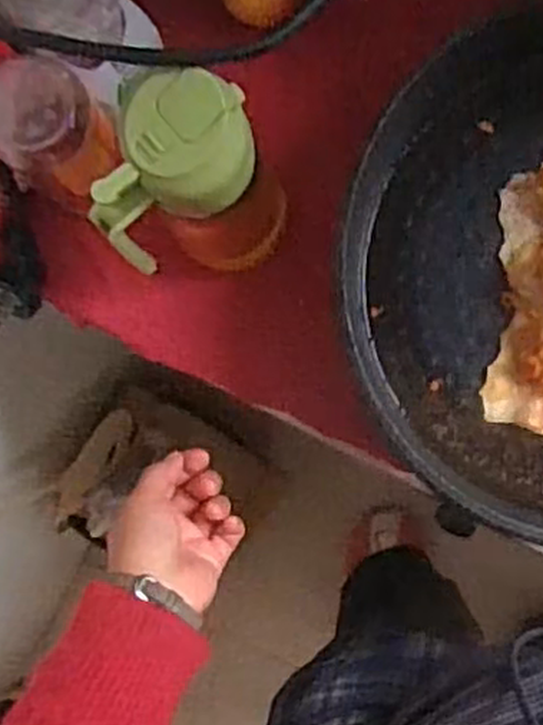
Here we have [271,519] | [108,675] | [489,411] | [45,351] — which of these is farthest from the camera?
[271,519]

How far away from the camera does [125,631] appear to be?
0.466m

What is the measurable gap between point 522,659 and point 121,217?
32.6 cm

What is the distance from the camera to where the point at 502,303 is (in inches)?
20.72

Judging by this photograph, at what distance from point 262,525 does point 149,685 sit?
31.24 inches

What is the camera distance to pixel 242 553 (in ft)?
4.107

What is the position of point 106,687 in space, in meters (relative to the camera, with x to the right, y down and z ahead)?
(-0.090, 0.176, 0.448)

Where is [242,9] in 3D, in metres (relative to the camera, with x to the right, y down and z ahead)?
(-0.015, -0.215, 0.570)

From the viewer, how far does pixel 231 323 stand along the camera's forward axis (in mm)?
634

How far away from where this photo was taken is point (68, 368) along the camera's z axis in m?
1.025

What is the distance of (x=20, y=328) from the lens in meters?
0.970

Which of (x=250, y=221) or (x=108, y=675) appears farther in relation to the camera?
(x=250, y=221)

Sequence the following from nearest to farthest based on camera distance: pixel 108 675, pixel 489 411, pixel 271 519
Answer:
pixel 108 675 → pixel 489 411 → pixel 271 519

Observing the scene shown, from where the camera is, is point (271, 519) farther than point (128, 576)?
Yes

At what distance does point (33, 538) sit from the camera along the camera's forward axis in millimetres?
1023

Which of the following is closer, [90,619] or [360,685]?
[90,619]

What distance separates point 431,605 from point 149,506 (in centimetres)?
77.9

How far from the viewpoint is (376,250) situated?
54.2 centimetres

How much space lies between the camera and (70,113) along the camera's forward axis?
49.2cm

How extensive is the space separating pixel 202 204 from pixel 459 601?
2.935ft

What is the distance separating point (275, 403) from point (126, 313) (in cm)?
12.9

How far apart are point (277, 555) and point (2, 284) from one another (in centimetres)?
78.4

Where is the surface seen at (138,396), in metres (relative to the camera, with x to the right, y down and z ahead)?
(-0.168, 0.047, 1.107)
